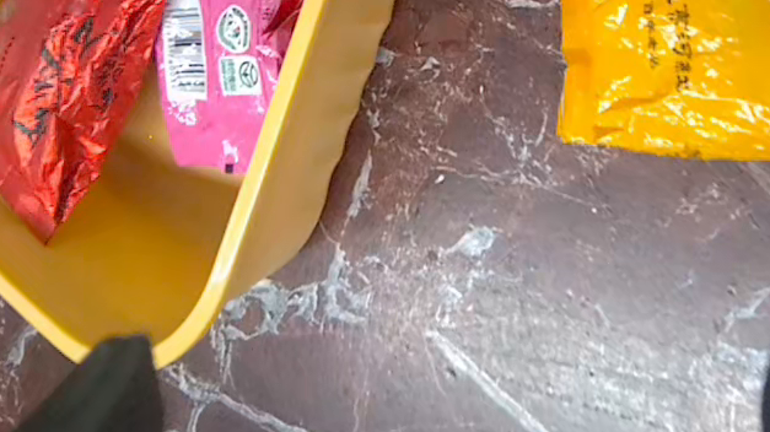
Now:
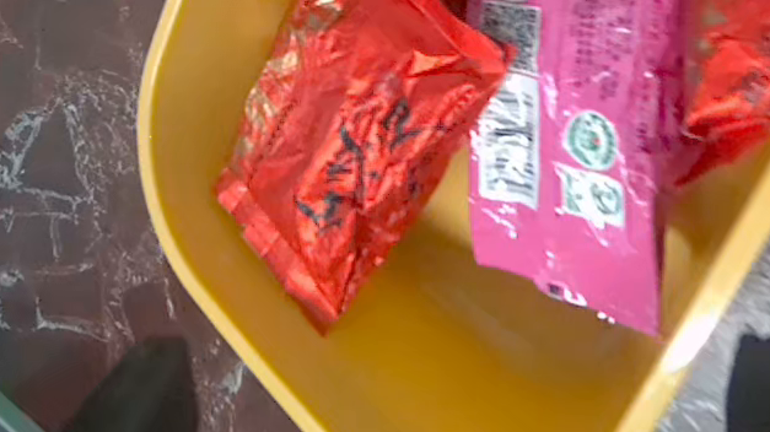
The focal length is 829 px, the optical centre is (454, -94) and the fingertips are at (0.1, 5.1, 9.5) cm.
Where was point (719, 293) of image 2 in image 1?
[284, 101]
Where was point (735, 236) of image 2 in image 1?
[289, 51]
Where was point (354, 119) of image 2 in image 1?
[51, 38]
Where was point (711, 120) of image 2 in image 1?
out of view
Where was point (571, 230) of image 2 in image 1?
[231, 109]
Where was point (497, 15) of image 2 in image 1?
out of view
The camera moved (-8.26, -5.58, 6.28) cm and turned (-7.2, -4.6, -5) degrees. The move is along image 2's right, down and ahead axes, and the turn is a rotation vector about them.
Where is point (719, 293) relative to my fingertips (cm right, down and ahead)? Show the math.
In image 1: (284, 101)
Lens distortion: small
Corrected for the turn = (284, 101) rotated by (7.2, 4.6, 5) degrees = (344, -20)
Shift in x = 344 - 719 = -375 px
Pixels from centre = 344 - 454 = -110 px
Depth = (focal length * move right - pixels from centre * move ahead) / shift = (829 * (-8.26) - (-110) * 6.28) / (-375) = (-6847.54 - (-690.8)) / (-375) = -6156.74 / (-375) = 16.4 cm
Right of the camera: about 5.3 cm
Down from the camera: about 7.2 cm
Offset = (right, down, depth) - fingertips = (5.3, 7.2, 16.4) - (0.1, 5.1, 9.5) = (5.2, 2.1, 6.9) cm
Between the fingers? no
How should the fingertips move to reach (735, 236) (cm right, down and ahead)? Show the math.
In image 1: (289, 51)
Lens distortion: small
Corrected for the turn = (289, 51) rotated by (7.2, 4.6, 5) degrees = (352, -67)
Shift in x = 352 - 735 = -383 px
Pixels from centre = 352 - 454 = -102 px
Depth = (focal length * move right - pixels from centre * move ahead) / shift = (829 * (-8.26) - (-102) * 6.28) / (-383) = (-6847.54 - (-640.56)) / (-383) = -6206.98 / (-383) = 16.2 cm
Right of the camera: about 5.5 cm
Down from the camera: about 6.0 cm
Offset = (right, down, depth) - fingertips = (5.5, 6.0, 16.2) - (0.1, 5.1, 9.5) = (5.4, 0.9, 6.7) cm
Between the fingers? no
